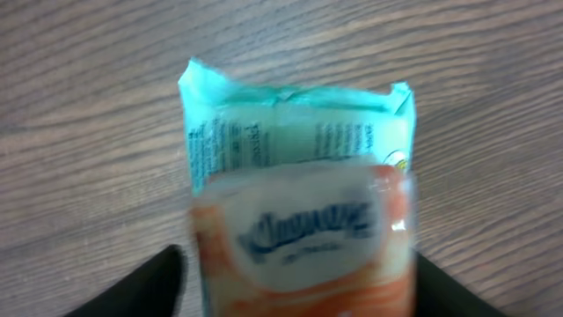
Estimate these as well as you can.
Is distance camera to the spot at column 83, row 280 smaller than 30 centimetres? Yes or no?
Yes.
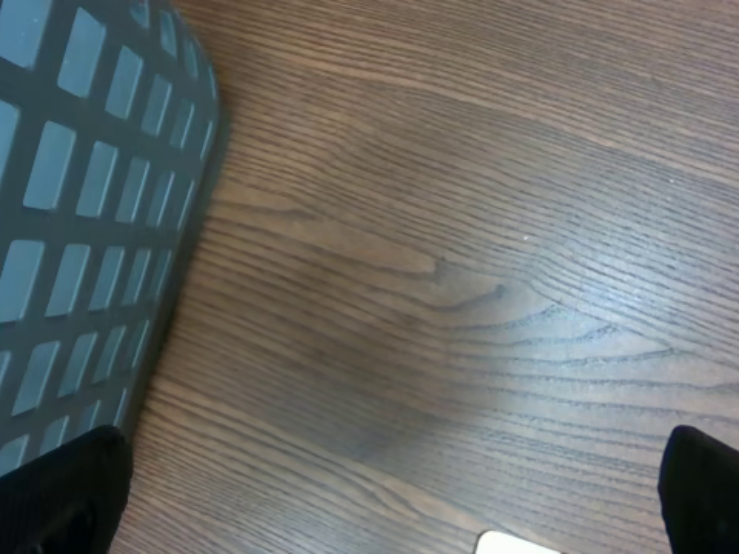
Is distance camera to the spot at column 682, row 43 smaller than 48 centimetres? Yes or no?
Yes.
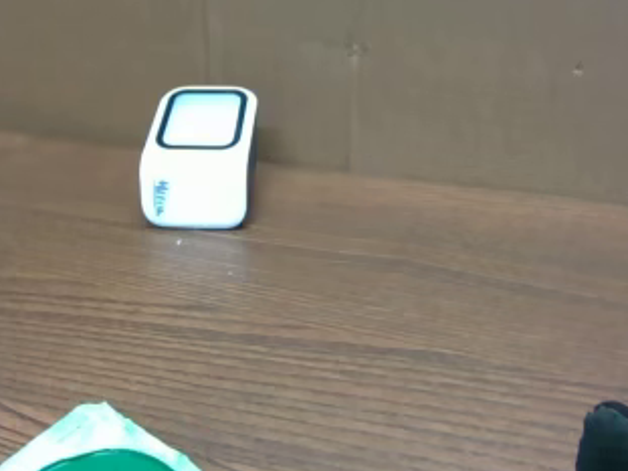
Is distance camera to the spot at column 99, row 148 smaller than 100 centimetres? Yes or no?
Yes.
